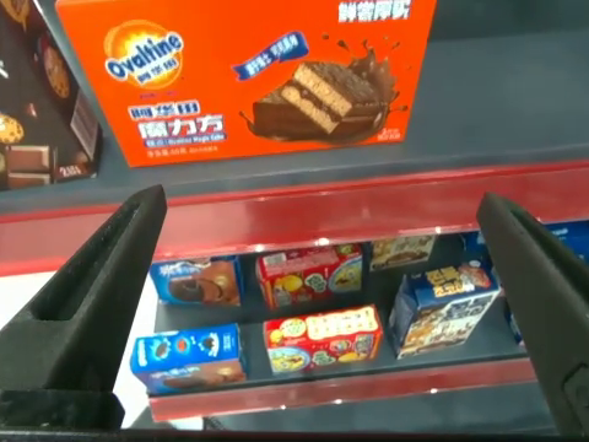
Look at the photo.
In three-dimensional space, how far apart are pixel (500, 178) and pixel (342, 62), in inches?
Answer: 3.6 inches
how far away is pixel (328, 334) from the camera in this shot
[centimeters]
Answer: 41.8 centimeters
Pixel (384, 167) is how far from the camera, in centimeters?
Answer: 18.1 centimeters
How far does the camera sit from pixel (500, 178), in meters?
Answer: 0.183 meters
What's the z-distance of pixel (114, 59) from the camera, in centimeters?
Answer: 13.7 centimeters
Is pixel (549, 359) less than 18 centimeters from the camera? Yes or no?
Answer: yes
